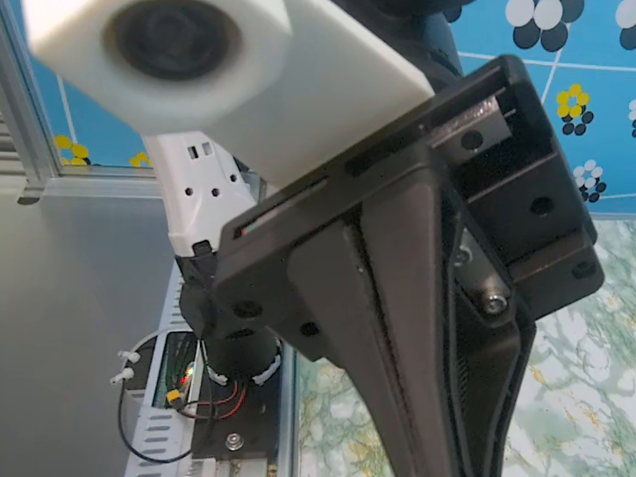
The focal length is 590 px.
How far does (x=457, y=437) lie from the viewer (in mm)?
121

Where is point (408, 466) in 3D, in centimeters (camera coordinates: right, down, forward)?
(2.0, 4.6, 12.2)

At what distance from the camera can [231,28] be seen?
11.3cm

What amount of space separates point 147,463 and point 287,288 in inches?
16.05

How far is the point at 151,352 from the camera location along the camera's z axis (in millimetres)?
619

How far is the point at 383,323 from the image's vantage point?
0.14 meters

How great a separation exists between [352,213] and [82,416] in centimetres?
48.2

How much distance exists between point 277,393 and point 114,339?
0.17 m

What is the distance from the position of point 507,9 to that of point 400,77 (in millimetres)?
635

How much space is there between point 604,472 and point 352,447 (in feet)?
0.77

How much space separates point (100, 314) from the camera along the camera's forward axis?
2.164 feet

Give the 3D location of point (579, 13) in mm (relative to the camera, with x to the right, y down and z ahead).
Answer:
(320, -259, 705)

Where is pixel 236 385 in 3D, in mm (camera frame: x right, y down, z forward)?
(-68, 128, 567)

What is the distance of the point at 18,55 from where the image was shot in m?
0.77

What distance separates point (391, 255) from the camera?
0.14m

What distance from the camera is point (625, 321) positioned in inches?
24.67

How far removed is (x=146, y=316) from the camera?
656 millimetres
